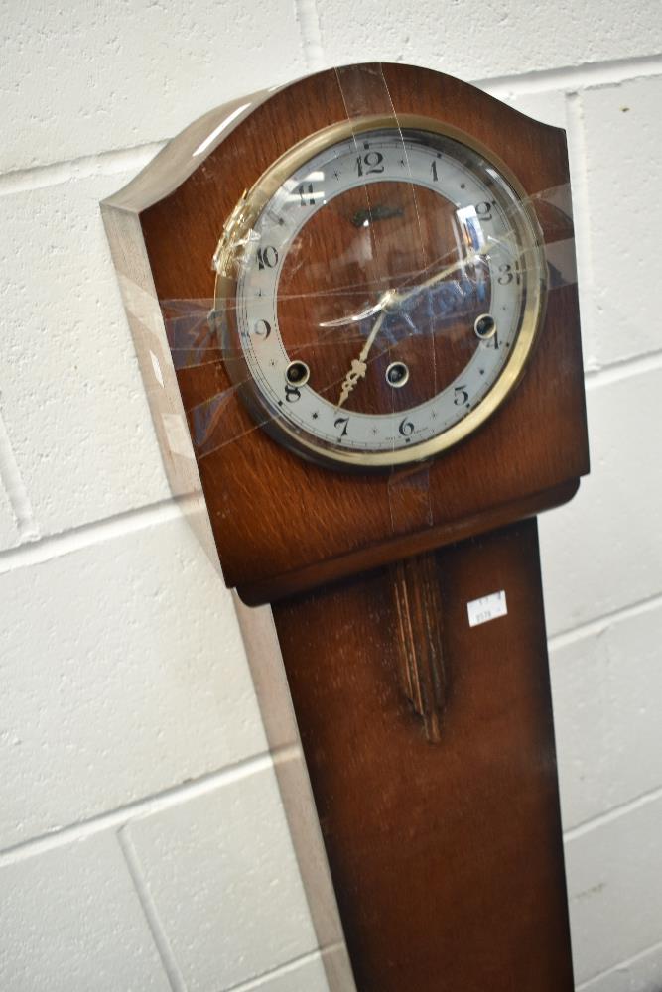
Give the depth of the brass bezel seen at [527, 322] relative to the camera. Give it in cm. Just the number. 81
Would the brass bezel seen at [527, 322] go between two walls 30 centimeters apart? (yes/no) yes
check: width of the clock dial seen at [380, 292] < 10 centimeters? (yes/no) no
